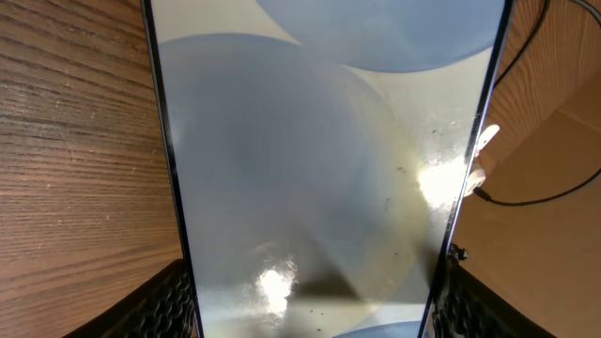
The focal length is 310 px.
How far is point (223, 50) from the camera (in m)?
0.066
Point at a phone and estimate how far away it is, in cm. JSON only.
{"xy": [324, 93], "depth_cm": 6.9}
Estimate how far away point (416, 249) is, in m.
0.086
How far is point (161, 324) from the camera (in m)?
0.074
